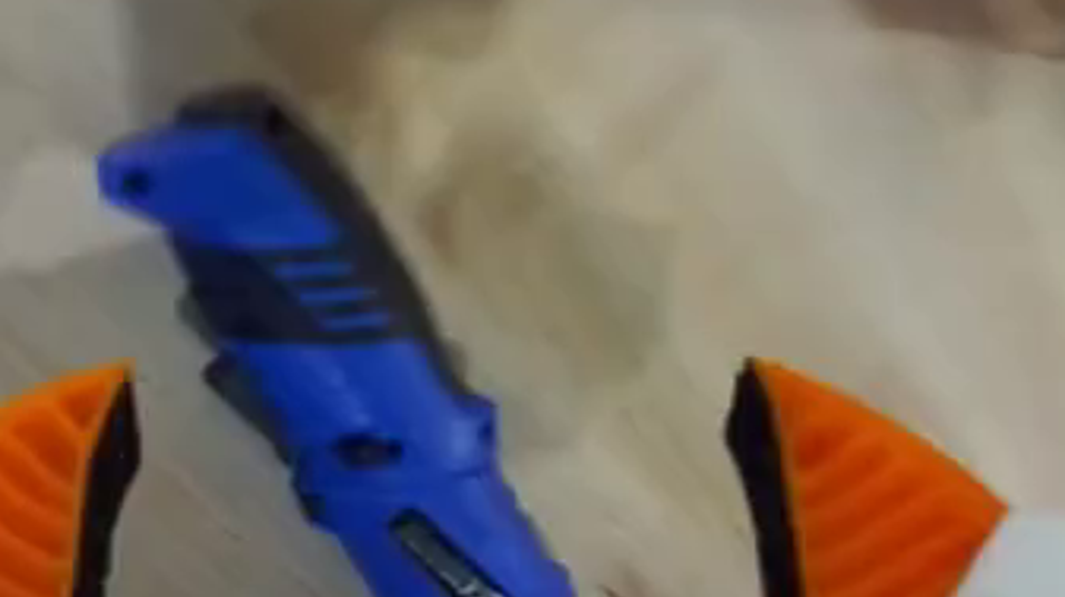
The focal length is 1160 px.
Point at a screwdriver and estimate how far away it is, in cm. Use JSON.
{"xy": [342, 469], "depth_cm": 28.3}
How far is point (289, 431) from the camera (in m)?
0.282
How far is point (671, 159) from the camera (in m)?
0.322
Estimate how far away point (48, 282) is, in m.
0.281
